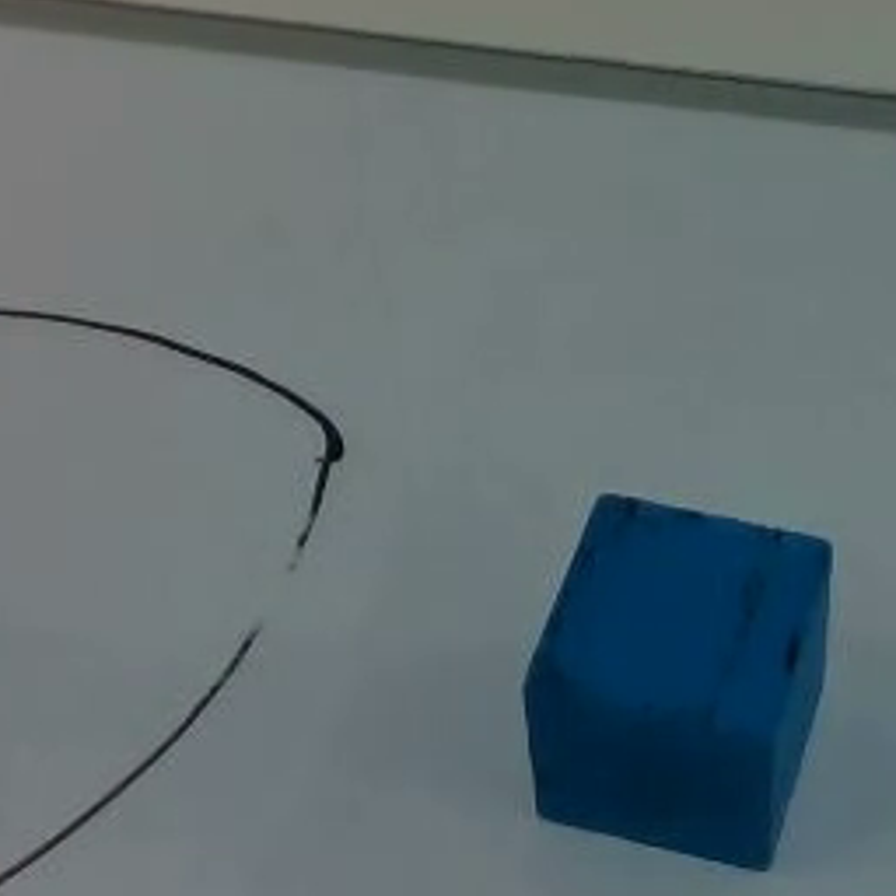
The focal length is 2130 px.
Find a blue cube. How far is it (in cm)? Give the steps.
Location: (677, 684)
Edge pixels: (635, 842), (716, 516)
Size in pixels = √((716 - 635)² + (842 - 516)²) = 336 px
True size ≈ 6.7 cm
Distance from the camera = focal length · true size / size in pixels = 2130 · 6.7 / 336 = 42.5 cm
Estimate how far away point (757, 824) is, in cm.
40.8
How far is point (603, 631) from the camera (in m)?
0.400
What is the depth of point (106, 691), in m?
0.452
